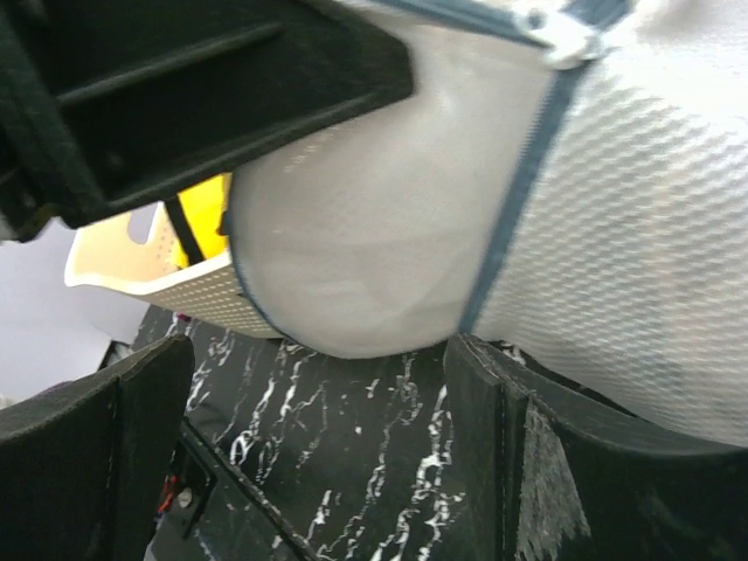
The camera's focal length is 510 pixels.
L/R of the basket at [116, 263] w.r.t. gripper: left
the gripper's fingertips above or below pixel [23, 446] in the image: above
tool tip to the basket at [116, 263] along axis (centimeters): 23
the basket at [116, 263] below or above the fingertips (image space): above
